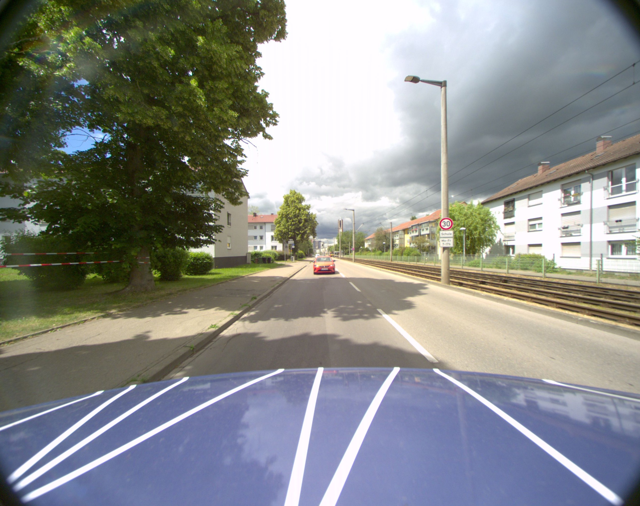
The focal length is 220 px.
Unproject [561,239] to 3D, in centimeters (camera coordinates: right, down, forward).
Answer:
(2279, -156, 2129)

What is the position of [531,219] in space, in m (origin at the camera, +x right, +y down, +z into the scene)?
(23.00, -3.92, 24.61)

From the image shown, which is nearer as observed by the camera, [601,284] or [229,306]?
[229,306]

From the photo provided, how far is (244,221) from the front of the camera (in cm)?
2911

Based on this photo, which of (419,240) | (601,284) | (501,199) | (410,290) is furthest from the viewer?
(419,240)

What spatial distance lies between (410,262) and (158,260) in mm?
29948

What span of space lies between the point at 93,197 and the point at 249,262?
24.5m

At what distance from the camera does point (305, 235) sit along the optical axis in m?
51.5

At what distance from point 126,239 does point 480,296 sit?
1253 cm

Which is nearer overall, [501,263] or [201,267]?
[201,267]

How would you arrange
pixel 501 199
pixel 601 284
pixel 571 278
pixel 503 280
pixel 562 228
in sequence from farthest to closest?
pixel 501 199 → pixel 562 228 → pixel 503 280 → pixel 571 278 → pixel 601 284

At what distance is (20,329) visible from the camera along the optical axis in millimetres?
4656

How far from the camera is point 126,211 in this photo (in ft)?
21.2

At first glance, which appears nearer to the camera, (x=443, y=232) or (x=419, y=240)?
(x=443, y=232)

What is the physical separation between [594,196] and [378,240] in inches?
1525

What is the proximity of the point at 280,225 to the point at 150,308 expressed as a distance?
44.3 metres

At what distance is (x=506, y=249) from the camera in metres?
28.2

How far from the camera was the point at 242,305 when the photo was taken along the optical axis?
7295mm

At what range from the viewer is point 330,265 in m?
18.3

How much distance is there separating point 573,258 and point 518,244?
20.2 feet

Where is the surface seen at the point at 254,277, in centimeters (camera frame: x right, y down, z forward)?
(-463, 151, 1555)

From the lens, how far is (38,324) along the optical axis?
504 centimetres

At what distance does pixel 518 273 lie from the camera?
1659cm
